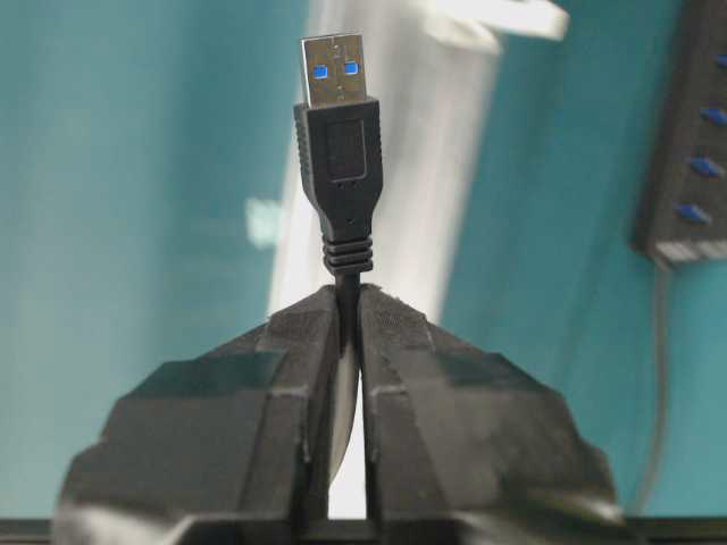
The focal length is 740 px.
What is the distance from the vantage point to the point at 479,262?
1.045 ft

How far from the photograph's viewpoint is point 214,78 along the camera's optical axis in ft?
0.837

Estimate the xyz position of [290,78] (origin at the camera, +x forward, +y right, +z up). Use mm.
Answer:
(262, -24, 73)

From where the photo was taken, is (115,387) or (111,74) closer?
(111,74)

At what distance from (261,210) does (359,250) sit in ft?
0.424

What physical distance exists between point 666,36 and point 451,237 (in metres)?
0.118

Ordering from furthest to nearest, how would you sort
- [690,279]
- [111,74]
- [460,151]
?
[690,279], [460,151], [111,74]

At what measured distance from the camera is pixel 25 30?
0.232 m

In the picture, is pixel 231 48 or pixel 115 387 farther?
pixel 115 387

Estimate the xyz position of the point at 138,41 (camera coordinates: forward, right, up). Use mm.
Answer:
(243, -73, 80)

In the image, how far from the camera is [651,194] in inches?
12.24

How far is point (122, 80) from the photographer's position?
9.71 inches

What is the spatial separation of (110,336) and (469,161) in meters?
0.157

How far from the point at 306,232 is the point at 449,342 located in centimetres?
17.1

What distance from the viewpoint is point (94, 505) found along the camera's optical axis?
6.4 centimetres

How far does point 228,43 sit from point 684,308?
0.819 ft

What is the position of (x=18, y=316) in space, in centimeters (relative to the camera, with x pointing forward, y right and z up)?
(27.0, -12.4, -1.2)

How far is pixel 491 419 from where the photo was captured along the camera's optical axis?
7.6cm

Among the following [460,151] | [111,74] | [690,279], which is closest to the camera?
[111,74]

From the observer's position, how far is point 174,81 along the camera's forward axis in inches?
9.91

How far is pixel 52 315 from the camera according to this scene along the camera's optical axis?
27.3cm

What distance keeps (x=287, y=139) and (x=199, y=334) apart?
86 millimetres

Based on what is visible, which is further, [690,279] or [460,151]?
[690,279]
